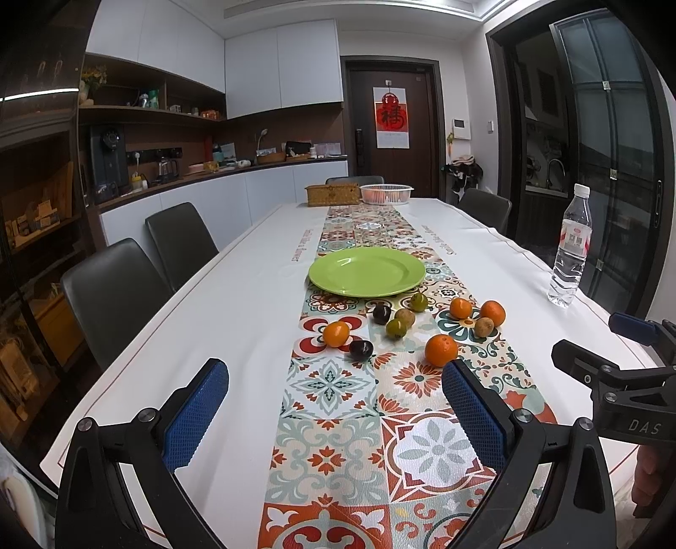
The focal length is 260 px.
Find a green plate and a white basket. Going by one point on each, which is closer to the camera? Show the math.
Green plate: at (353, 271), depth ≈ 50.6 cm
White basket: at (379, 195), depth ≈ 116.3 cm
Depths: 50.6 < 116.3
Answer: green plate
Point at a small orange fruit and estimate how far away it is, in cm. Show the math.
Pixel: (336, 332)
Edge pixels: (322, 334), (349, 334)
Span in the image = 349 − 322 = 27 px
True span ≈ 3.3 cm
Distance from the camera = focal length × true span ÷ span in the image = 260 × 3.3 ÷ 27 = 31.8 cm
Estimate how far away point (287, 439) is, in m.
0.21
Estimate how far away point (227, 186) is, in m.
1.68
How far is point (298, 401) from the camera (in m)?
0.25
